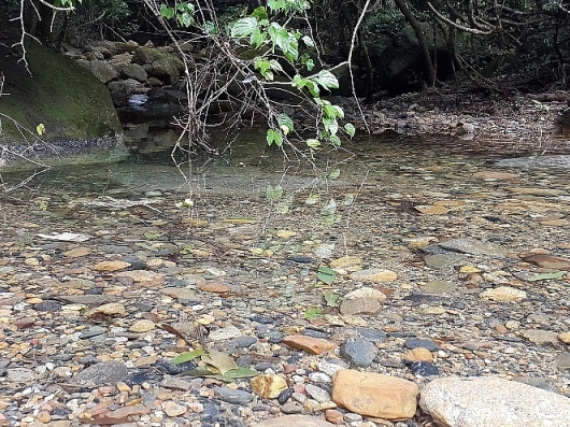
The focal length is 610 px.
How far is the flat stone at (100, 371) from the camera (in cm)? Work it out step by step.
Endpoints: (71, 378), (127, 373)
Physical span ≈ 12.1 cm
Span in pixels = sqrt((127 - 71)^2 + (378 - 373)^2) = 56 px
Distance from the camera = focal length * physical span / span in pixels = 610 * 12.1 / 56 = 131.8 cm
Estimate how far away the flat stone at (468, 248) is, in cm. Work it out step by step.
Endpoints: (438, 243), (506, 252)
Physical span ≈ 25.0 cm
Span in pixels = sqrt((506 - 438)^2 + (252 - 243)^2) = 69 px
Distance from the camera = focal length * physical span / span in pixels = 610 * 25.0 / 69 = 221.0 cm
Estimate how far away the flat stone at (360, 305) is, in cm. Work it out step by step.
Endpoints: (339, 306), (382, 305)
Physical span ≈ 12.0 cm
Span in pixels = sqrt((382 - 339)^2 + (306 - 305)^2) = 43 px
Distance from the camera = focal length * physical span / span in pixels = 610 * 12.0 / 43 = 170.2 cm
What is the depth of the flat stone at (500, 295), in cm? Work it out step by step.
Endpoints: (479, 294), (526, 294)
Physical span ≈ 13.8 cm
Span in pixels = 526 - 479 = 47 px
Distance from the camera = focal length * physical span / span in pixels = 610 * 13.8 / 47 = 179.1 cm
